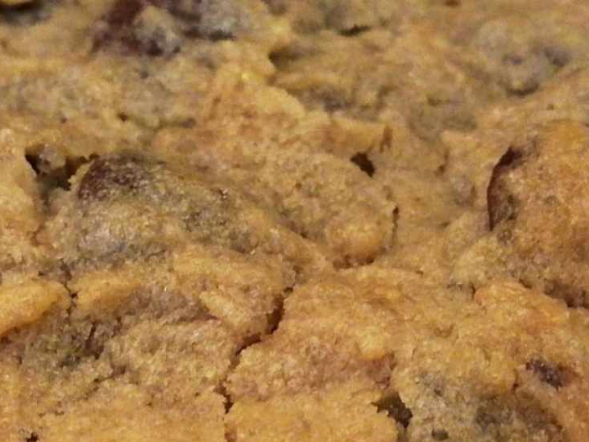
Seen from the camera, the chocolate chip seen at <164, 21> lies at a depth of 14.7 cm.
